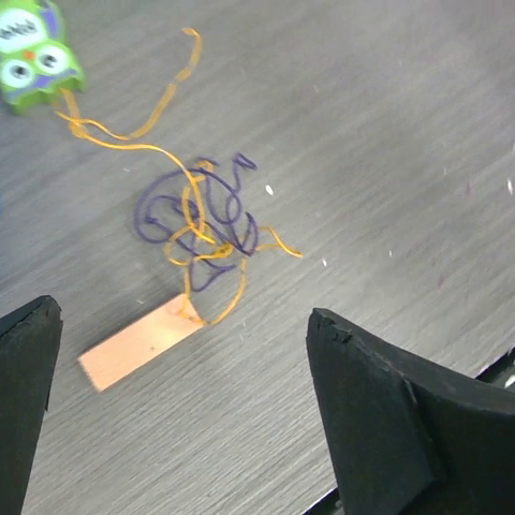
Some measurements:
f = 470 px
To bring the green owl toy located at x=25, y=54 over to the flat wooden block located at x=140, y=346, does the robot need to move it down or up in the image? down
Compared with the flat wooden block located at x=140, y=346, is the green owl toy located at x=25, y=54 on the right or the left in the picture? left
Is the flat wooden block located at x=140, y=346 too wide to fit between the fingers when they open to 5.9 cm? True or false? false
